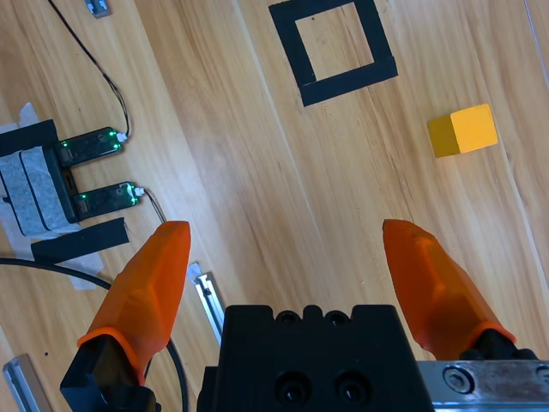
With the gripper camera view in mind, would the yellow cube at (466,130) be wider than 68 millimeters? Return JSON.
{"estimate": false}

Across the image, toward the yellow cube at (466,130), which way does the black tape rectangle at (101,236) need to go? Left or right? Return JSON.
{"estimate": "right"}

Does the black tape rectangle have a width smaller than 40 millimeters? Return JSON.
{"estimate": true}

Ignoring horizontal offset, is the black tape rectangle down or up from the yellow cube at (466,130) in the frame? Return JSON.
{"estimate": "down"}

